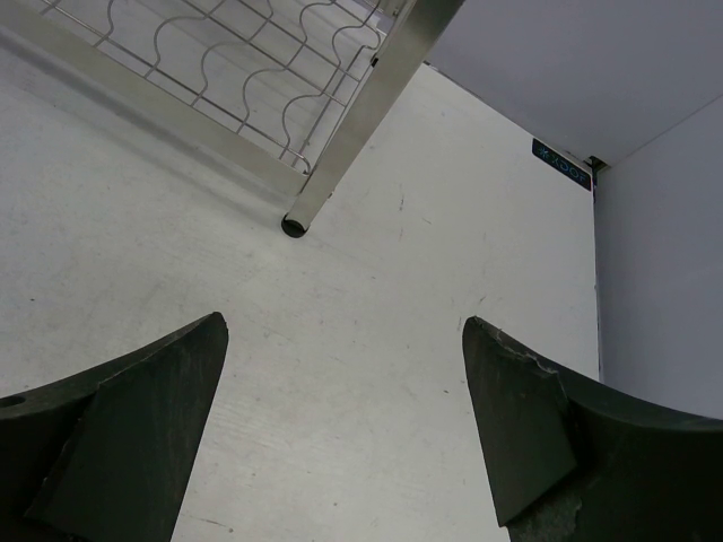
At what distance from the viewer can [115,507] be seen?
0.08m

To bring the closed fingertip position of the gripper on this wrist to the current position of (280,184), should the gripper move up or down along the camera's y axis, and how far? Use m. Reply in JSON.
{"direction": "up", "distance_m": 0.088}

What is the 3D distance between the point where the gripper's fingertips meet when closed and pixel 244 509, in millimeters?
207

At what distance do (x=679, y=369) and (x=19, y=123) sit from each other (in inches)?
24.87

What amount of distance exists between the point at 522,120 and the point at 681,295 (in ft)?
1.00

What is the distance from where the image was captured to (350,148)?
0.29m

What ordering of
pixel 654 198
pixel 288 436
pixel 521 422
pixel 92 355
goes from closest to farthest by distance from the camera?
pixel 521 422, pixel 92 355, pixel 288 436, pixel 654 198

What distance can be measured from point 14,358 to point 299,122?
0.988 feet

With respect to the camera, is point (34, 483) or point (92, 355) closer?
point (34, 483)

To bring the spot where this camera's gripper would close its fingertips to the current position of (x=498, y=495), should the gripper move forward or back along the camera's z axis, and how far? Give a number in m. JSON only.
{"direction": "back", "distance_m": 0.037}

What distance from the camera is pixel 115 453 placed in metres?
0.08

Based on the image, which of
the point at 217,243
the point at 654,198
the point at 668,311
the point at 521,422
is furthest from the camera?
the point at 654,198

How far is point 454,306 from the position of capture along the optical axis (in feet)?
1.42

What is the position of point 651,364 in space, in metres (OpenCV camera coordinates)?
(0.321, 0.096, 0.486)

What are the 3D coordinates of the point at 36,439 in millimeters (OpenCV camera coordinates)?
(-47, 23, 63)

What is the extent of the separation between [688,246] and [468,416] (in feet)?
1.12

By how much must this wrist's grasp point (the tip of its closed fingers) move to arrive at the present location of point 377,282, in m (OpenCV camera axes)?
(0.021, -0.012, 0.255)

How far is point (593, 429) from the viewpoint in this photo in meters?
0.07

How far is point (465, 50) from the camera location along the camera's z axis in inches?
22.23

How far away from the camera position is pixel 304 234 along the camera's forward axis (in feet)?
1.28

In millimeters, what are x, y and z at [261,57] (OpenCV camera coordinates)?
(-100, -221, 440)

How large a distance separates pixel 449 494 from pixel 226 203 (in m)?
0.30

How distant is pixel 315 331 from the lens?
359 mm

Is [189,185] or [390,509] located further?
[189,185]

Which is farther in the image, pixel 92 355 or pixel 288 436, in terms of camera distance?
pixel 288 436

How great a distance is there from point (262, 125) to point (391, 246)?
6.50 inches

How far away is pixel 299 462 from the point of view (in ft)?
1.03
